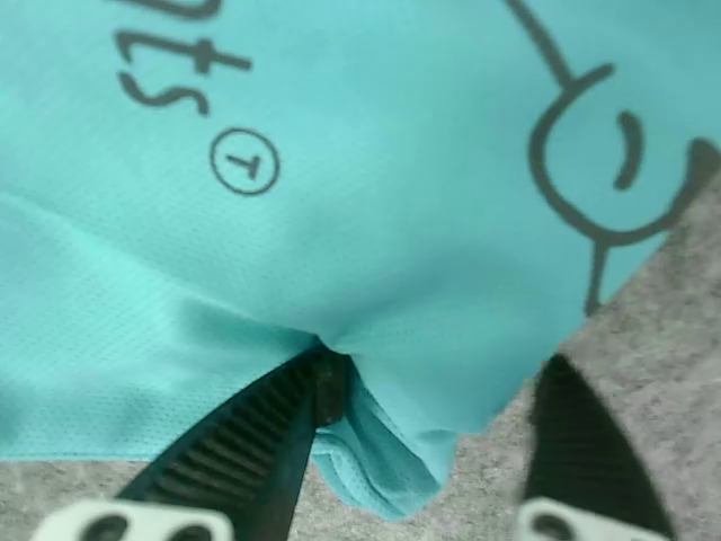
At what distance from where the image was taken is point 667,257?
4.18 inches

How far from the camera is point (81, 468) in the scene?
149mm

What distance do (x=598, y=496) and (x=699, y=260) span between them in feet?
0.187

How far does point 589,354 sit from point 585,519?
0.183 ft

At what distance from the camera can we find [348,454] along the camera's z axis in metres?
0.125

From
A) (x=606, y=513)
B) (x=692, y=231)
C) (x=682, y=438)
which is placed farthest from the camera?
(x=682, y=438)

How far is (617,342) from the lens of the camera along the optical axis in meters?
0.120

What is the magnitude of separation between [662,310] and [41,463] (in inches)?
6.80

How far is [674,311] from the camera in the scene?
0.115m

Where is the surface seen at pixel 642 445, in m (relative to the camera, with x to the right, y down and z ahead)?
(0.075, 0.049, 0.142)

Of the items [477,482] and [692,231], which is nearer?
[692,231]

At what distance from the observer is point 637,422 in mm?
136

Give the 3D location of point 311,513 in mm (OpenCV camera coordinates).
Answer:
(-19, 77, 163)

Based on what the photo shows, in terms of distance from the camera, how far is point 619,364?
124mm

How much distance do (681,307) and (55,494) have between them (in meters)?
0.183

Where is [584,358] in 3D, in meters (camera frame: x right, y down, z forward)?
(0.052, 0.021, 0.124)

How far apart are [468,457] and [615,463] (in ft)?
0.216

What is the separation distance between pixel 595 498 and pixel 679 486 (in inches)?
3.89

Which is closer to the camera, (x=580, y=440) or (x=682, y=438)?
(x=580, y=440)

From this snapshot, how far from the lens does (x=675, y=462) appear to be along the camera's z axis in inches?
5.75

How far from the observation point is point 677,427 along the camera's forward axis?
13.8 cm

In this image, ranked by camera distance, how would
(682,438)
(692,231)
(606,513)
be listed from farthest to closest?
(682,438) → (692,231) → (606,513)

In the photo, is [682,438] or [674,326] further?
[682,438]
